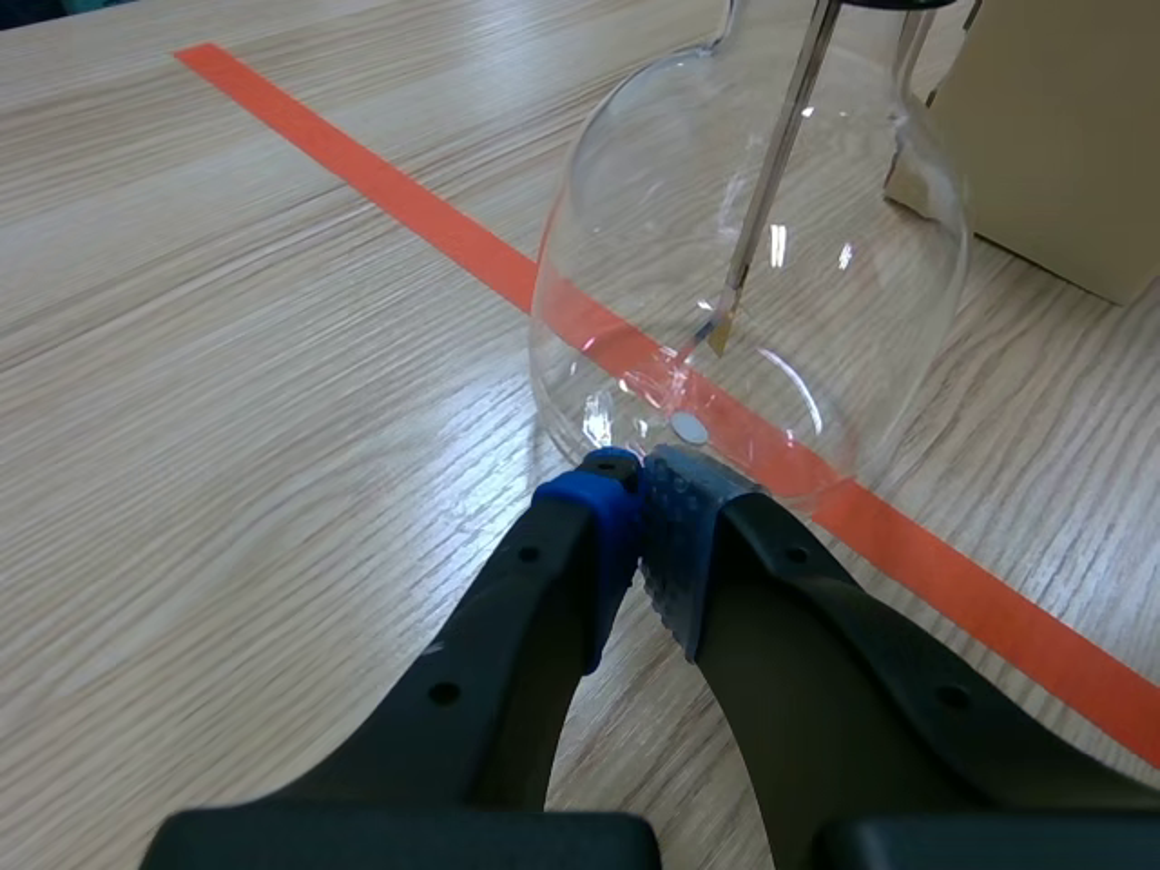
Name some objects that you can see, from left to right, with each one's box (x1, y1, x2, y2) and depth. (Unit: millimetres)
- red tape strip: [176, 44, 1160, 767]; 161 mm
- metal thermometer probe: [701, 0, 843, 355]; 140 mm
- cardboard box: [932, 0, 1160, 304]; 236 mm

